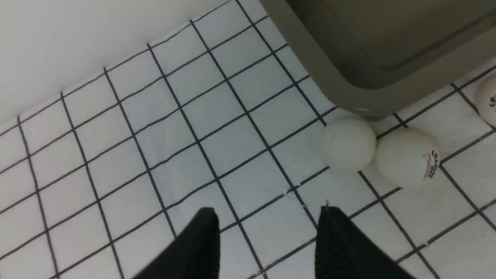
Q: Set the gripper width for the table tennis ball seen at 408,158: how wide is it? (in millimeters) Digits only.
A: 41
